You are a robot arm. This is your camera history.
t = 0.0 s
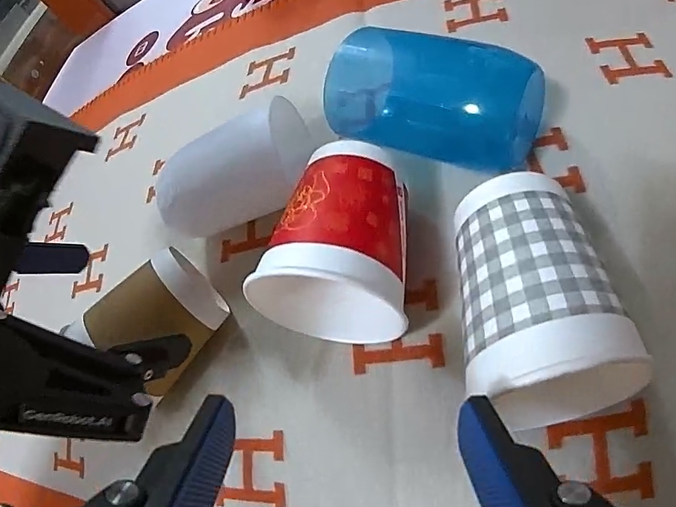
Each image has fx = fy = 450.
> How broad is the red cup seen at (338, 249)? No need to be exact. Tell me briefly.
That'd be about 6 cm.
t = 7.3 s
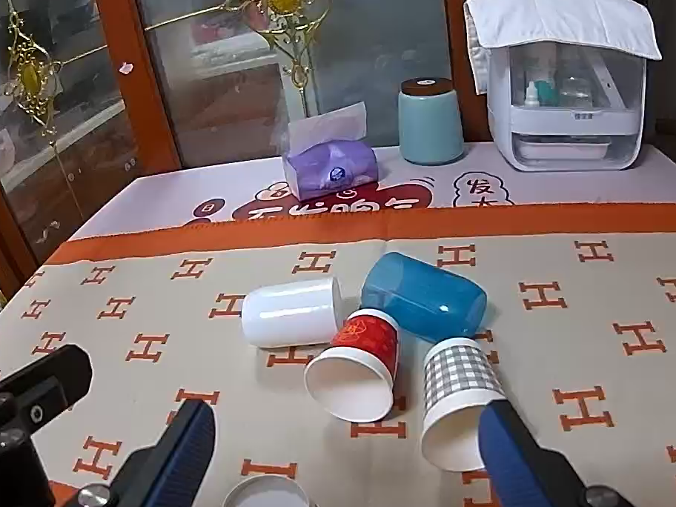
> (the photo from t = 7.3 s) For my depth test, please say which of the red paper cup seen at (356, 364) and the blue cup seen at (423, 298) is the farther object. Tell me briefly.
That's the blue cup.
